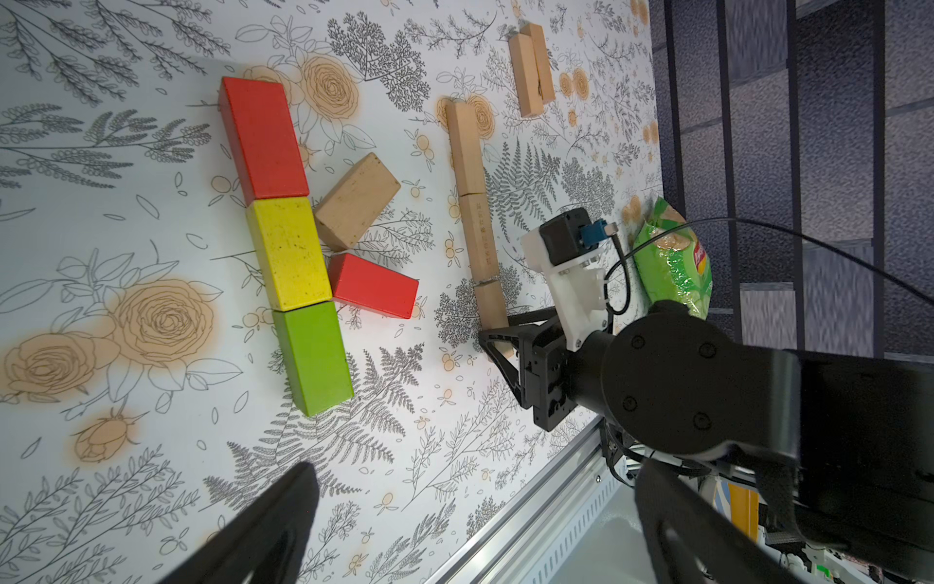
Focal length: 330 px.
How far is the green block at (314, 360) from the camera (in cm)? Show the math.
Physical span ≈ 6.0 cm
Edge pixels: (303, 307), (325, 409)
Span in pixels = √((325 − 303)² + (409 − 307)²) = 104 px
Distance from the camera = focal length × physical span / span in pixels = 330 × 6.0 / 104 = 19.0 cm
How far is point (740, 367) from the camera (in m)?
0.13
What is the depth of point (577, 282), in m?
0.25
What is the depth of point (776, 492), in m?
0.13
